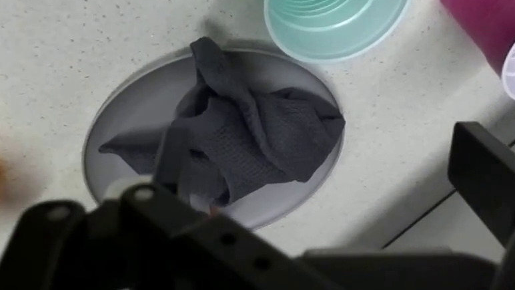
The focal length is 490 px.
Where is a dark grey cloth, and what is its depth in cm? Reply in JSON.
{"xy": [264, 136], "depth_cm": 40.4}
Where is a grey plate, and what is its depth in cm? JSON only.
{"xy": [139, 109], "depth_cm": 44.9}
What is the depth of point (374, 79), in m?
0.489
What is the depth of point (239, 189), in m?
0.421
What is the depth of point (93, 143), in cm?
45.3
